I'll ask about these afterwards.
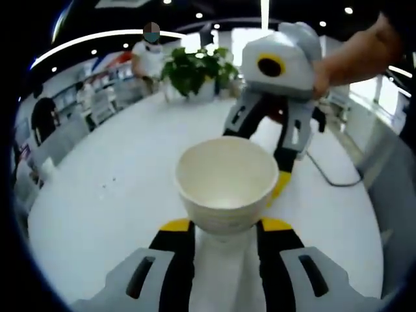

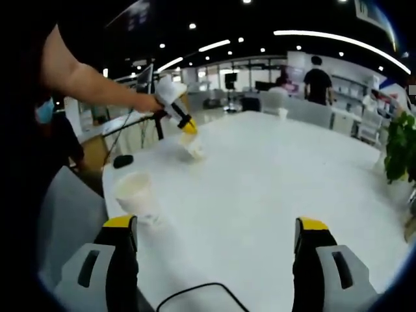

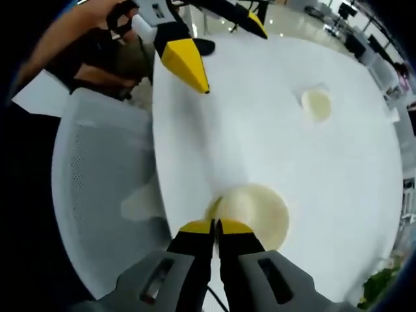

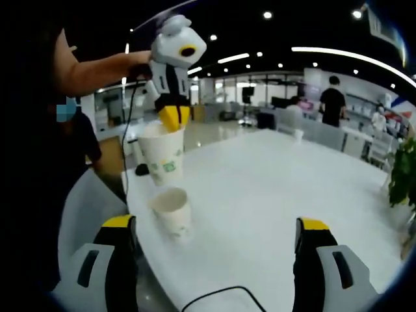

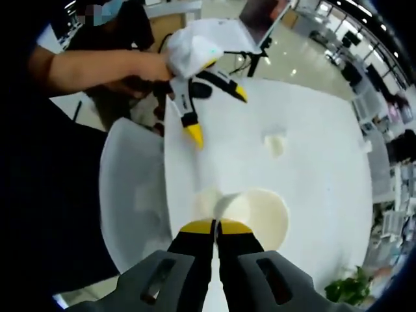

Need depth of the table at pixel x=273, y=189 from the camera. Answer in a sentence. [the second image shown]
The z-distance from the camera to the table at pixel x=273, y=189 is 32.2 cm.
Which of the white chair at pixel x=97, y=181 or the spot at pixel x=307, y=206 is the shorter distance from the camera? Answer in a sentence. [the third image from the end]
Comparing how far the white chair at pixel x=97, y=181 and the spot at pixel x=307, y=206 are from the camera, the nearer is the white chair at pixel x=97, y=181.
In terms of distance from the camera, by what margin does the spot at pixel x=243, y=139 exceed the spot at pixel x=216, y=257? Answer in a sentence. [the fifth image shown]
Behind the spot at pixel x=216, y=257, at a greater camera distance, sits the spot at pixel x=243, y=139, by 10.3 cm.
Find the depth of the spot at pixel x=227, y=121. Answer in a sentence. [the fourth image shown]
The spot at pixel x=227, y=121 appears at a camera distance of 598.3 cm.
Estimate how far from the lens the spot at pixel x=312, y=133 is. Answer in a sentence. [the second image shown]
Relative to the camera, the spot at pixel x=312, y=133 sits at a depth of 65.7 cm.
